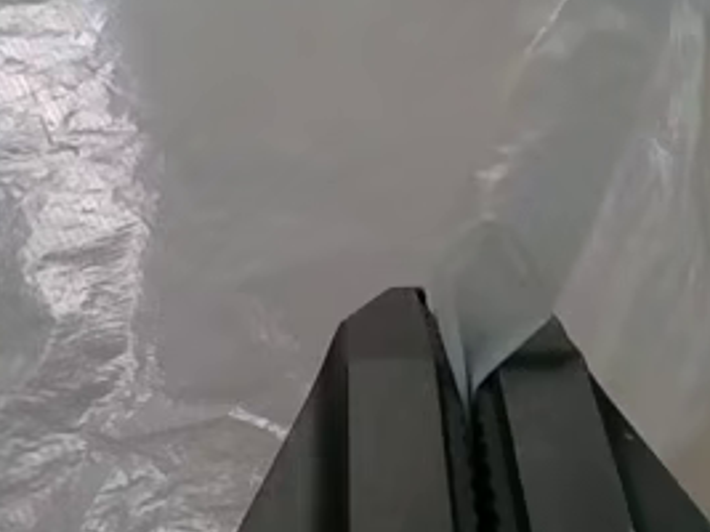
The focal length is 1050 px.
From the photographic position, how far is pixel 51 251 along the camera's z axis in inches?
5.25

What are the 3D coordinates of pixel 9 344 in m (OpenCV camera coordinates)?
(-0.040, 0.009, 0.122)

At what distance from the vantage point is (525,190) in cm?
8.7

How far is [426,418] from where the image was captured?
7.1 cm

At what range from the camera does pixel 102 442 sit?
0.385ft

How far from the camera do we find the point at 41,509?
110mm

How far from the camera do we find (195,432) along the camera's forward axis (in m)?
0.120

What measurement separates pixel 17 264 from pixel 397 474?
7.9 cm

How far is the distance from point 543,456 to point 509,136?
34mm

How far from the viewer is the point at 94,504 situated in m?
0.111

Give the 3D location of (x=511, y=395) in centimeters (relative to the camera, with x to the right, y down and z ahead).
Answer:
(1.1, 0.9, 7.3)

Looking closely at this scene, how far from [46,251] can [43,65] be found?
0.039 m

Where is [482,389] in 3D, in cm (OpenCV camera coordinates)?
(0.9, 0.9, 7.6)

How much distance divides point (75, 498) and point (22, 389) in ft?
0.049

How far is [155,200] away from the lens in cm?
13.8

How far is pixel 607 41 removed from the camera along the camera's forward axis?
0.107 m
